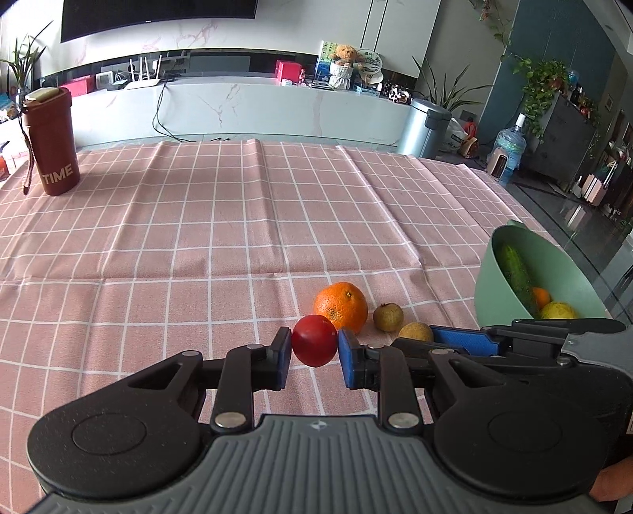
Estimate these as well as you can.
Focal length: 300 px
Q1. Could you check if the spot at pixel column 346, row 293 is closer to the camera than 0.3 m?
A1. yes

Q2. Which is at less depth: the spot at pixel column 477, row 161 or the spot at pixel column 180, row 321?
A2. the spot at pixel column 180, row 321

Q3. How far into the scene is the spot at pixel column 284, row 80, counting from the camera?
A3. 1.48 m

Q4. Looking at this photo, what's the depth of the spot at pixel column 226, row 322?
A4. 0.24 m

